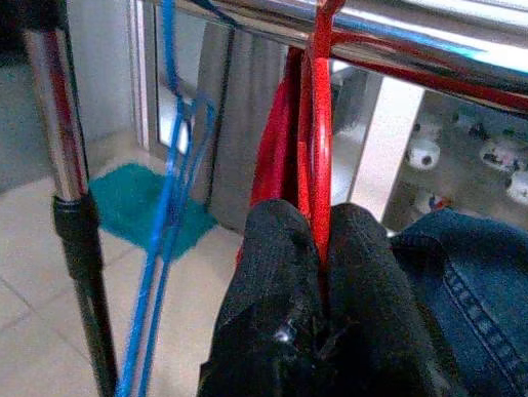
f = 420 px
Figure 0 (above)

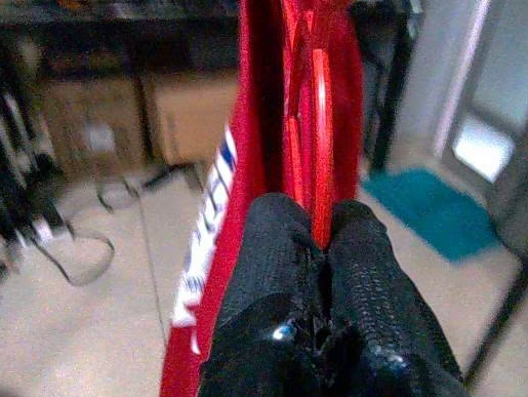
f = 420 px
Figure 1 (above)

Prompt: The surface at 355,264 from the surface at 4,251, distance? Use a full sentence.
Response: A string stretched from the surface at 355,264 to the surface at 4,251 would measure 137.7 cm.

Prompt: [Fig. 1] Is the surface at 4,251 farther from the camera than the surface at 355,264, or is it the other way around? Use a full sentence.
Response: Ranking the surface at 4,251 and the surface at 355,264 by depth, the farther comes out as the surface at 4,251.

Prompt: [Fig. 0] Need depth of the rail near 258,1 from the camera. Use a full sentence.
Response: The rail near 258,1 lies at roughly 14.4 cm from the camera.

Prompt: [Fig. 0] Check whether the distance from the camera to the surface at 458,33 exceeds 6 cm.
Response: yes

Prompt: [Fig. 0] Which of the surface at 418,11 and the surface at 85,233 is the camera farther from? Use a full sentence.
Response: Comparing the surface at 418,11 with the surface at 85,233, the object at greater depth is the surface at 85,233.

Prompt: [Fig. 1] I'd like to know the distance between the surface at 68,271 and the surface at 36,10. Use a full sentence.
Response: A string stretched from the surface at 68,271 to the surface at 36,10 would measure 66.9 cm.

